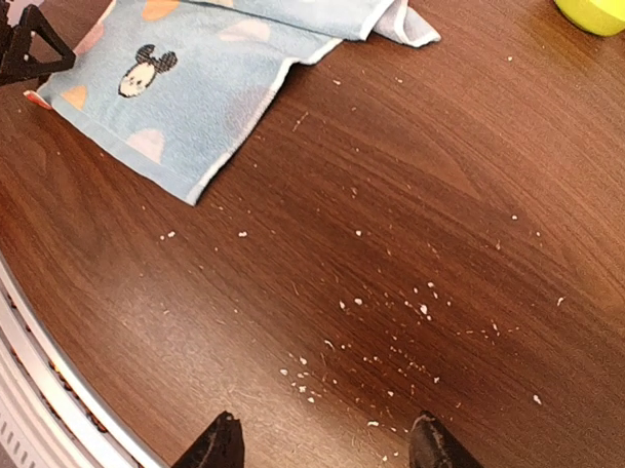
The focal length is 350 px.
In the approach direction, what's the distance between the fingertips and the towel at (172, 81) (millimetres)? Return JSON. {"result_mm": 215}
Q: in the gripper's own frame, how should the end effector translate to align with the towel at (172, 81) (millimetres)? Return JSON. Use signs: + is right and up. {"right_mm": -123, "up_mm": 110}
